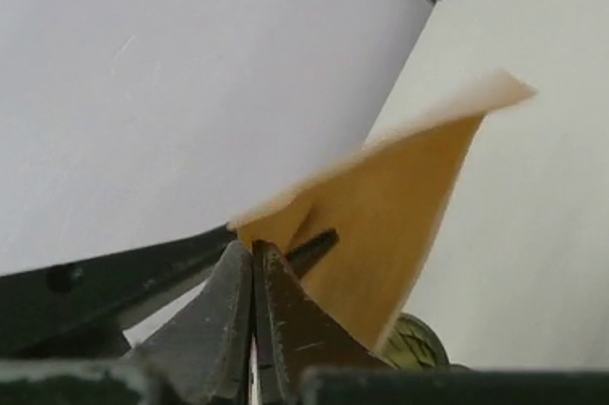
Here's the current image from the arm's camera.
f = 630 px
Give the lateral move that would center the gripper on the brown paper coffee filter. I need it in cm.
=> right by 4.0 cm
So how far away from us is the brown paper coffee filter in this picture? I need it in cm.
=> 19.7 cm
